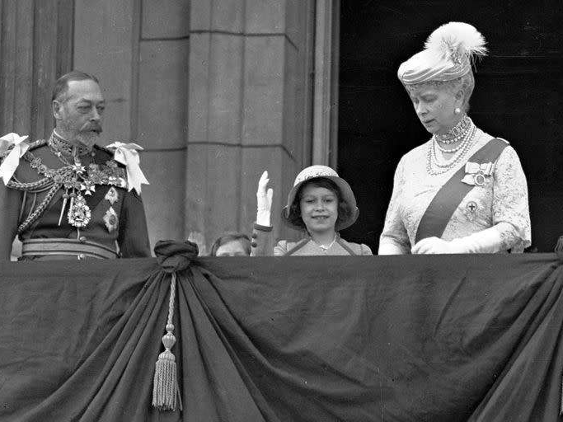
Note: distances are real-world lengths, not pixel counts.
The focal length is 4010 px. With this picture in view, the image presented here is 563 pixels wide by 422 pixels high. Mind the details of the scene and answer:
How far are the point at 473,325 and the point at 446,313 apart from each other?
0.14 metres

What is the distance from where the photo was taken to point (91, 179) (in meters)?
18.6

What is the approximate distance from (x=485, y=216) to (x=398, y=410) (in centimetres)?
133

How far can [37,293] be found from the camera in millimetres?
16807

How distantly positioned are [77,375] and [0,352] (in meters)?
0.43

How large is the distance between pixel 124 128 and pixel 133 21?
2.13 ft

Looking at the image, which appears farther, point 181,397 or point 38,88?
point 38,88

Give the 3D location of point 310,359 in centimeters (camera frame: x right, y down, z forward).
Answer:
(12, 60, 1627)

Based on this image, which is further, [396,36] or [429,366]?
[396,36]

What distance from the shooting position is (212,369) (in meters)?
16.3

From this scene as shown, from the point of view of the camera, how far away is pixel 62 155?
18690 mm

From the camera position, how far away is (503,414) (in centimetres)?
1573

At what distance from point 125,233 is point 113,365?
7.89 feet

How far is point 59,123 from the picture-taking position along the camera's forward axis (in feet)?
61.6

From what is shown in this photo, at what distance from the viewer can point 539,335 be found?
1591 cm

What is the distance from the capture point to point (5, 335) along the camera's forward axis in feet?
55.1

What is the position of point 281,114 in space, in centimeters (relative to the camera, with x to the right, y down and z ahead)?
(0, -54, 2256)

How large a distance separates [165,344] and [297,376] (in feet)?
1.84

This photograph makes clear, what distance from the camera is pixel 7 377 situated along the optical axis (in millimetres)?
16691

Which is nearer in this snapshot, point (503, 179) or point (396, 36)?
point (503, 179)

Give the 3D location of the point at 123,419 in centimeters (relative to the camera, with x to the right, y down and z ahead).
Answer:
(-64, 84, 1620)
